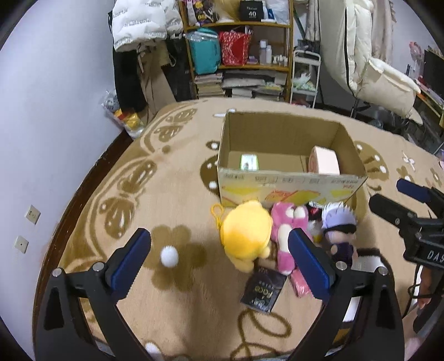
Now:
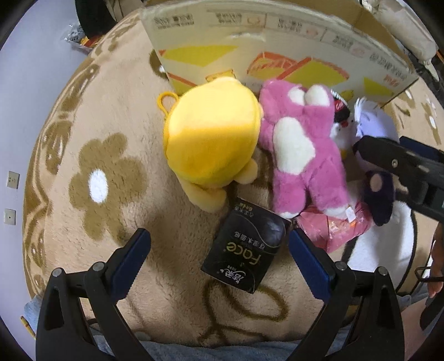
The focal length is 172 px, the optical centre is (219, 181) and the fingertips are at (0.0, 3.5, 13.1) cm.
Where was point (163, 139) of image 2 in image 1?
[220, 234]
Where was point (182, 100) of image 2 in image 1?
[231, 214]
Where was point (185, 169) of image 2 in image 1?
[233, 251]
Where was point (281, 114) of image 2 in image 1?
[281, 222]
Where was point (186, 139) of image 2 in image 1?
[234, 236]
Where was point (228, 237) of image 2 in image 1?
[255, 284]
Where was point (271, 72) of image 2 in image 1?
[278, 198]
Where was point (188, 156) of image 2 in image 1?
[235, 245]
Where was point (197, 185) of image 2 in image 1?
[239, 259]
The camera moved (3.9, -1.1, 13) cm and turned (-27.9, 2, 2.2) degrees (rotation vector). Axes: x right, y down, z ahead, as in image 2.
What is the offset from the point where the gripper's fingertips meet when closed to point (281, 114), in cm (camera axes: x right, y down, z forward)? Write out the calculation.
Match in image 1: (281, 222)
Lens distortion: too large to triangulate
Depth by eye: about 11.8 cm
Right of the camera: about 4.7 cm
Down from the camera: about -5.1 cm
From the fingertips = (right, down, depth) - fingertips = (4.7, -5.1, 11.8) - (0.0, 3.5, 13.1) = (4.7, -8.6, -1.3) cm
Would the fingertips close on that exact spot? no
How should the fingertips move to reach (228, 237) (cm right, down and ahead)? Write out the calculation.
Match in image 1: (255, 284)
Lens distortion: too large to triangulate
Depth by eye: about 11.8 cm
Right of the camera: about 0.6 cm
Down from the camera: about 4.0 cm
From the fingertips = (right, down, depth) - fingertips = (0.6, 4.0, 11.8) - (0.0, 3.5, 13.1) = (0.6, 0.5, -1.3) cm
Would the fingertips close on that exact spot? yes
